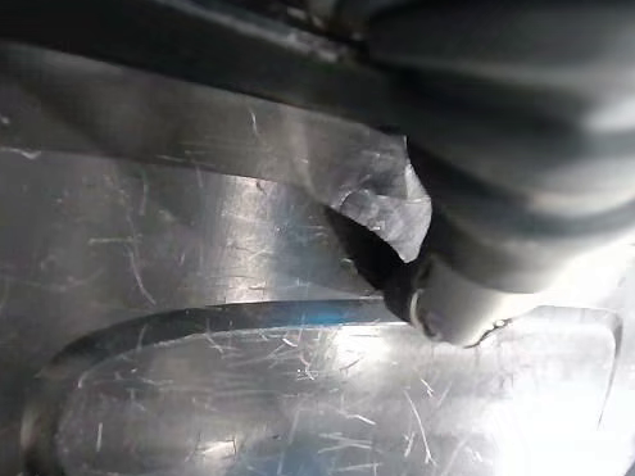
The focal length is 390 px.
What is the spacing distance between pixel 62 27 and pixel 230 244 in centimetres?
5.4

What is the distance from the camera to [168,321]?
9.6cm

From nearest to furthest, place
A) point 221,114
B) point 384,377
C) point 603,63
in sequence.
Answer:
point 603,63 → point 221,114 → point 384,377

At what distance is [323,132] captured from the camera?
0.094 metres

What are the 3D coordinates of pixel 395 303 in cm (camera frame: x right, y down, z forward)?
(2.0, 1.6, 9.9)

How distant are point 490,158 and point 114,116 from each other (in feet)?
0.235

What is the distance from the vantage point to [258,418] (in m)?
0.109

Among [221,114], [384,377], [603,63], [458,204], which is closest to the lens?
[603,63]

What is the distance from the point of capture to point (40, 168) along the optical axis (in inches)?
3.16

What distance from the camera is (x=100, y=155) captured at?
0.275 feet

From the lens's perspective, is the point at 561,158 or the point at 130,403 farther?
the point at 130,403

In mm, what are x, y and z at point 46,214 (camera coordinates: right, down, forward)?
(-59, -5, 83)

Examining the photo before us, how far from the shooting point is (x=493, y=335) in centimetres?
12.9

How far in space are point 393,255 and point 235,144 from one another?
55mm

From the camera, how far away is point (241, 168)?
0.093 metres

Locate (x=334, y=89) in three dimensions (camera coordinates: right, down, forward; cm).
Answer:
(0.3, -2.7, 6.9)

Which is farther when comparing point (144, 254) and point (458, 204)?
point (144, 254)

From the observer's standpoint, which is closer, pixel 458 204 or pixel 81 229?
pixel 458 204

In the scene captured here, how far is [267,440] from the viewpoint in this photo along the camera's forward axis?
0.112 metres

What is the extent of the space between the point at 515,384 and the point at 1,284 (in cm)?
15.9

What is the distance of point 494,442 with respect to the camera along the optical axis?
0.142m

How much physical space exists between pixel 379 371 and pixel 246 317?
46 mm

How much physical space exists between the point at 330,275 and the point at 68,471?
0.269 ft
